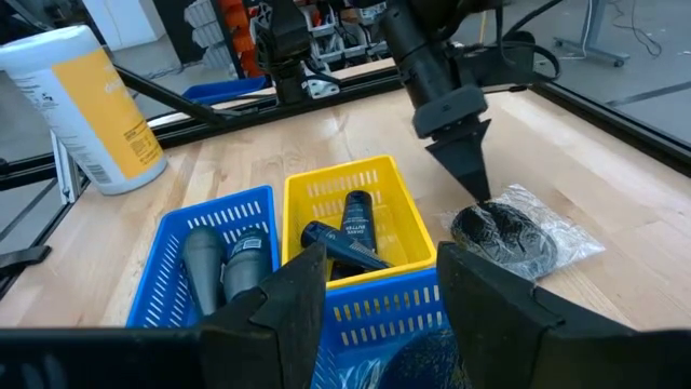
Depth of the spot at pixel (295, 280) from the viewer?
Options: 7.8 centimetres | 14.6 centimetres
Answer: 7.8 centimetres
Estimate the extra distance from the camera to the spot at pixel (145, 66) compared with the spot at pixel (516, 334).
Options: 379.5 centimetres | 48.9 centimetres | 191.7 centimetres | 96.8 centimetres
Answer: 379.5 centimetres
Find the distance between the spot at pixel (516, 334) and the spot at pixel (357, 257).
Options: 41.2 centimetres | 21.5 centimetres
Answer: 21.5 centimetres
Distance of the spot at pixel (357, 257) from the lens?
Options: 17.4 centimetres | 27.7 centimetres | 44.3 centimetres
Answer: 27.7 centimetres
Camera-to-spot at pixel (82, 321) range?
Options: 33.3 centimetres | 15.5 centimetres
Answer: 33.3 centimetres
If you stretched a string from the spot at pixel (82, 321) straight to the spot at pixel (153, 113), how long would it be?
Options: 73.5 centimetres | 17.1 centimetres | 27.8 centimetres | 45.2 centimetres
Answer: 45.2 centimetres
